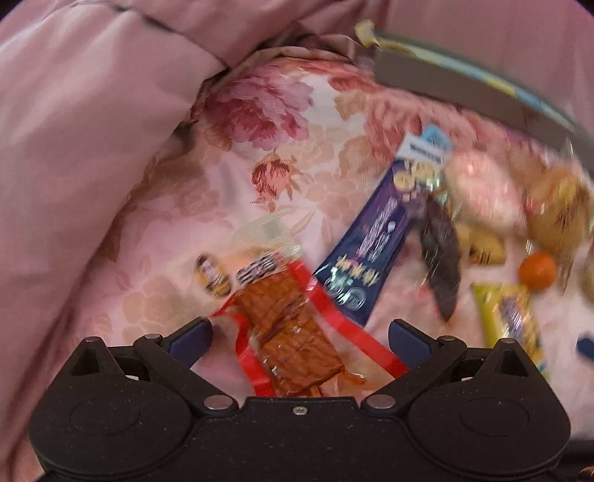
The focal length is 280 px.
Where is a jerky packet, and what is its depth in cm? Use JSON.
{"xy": [296, 347], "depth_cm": 13.8}
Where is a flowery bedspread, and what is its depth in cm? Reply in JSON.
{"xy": [297, 139], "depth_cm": 22.9}
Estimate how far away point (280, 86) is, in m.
0.22
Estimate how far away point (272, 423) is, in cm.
5.4
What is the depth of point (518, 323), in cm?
14.5
